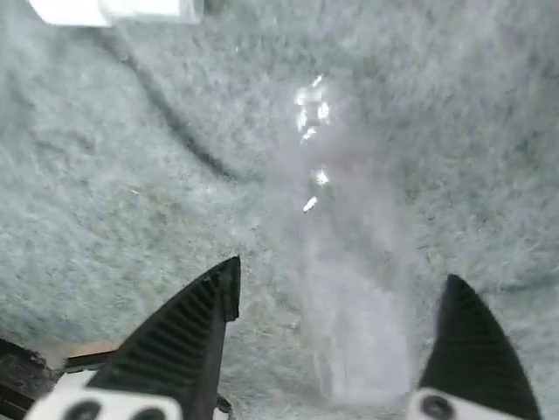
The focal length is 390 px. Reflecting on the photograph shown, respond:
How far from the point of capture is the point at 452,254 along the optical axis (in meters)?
0.157

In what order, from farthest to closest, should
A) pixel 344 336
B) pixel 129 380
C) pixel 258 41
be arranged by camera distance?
pixel 344 336 > pixel 258 41 > pixel 129 380

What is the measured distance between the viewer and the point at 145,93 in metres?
0.133

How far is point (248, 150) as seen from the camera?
0.141m

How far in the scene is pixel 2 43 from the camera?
0.128 metres

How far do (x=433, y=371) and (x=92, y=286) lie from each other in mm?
160

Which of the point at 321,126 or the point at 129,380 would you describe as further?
the point at 321,126

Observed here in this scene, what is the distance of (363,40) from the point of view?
11.8cm

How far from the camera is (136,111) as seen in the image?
0.137m

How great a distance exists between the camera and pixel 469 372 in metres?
0.084

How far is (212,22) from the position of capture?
0.120 m

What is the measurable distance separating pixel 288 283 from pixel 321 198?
4.6cm

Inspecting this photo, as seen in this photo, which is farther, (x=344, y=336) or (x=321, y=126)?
(x=344, y=336)

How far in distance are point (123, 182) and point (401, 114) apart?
0.106 metres

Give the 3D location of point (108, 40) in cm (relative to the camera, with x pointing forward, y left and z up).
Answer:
(12.5, 5.6, 5.4)

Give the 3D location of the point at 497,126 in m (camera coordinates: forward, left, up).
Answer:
(0.128, -0.068, 0.027)

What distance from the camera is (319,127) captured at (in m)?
0.134

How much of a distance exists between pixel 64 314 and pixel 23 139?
9.6cm

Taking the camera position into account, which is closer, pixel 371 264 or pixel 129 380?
pixel 129 380

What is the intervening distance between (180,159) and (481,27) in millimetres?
106

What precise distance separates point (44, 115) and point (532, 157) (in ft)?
0.556

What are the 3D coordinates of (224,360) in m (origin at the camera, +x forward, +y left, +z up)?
(0.207, 0.033, -0.078)

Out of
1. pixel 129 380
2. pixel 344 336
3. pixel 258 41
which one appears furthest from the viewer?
pixel 344 336
